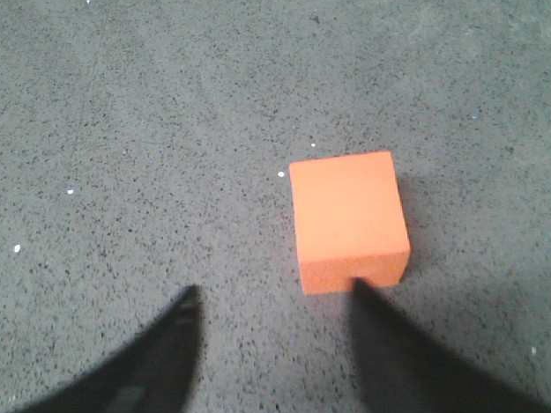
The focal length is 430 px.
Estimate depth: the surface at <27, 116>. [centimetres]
38.0
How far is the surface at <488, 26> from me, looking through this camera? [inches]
14.7
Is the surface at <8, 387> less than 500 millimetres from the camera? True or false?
true
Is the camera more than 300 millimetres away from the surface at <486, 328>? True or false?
false
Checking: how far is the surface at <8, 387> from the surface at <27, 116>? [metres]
0.224
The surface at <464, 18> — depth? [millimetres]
380
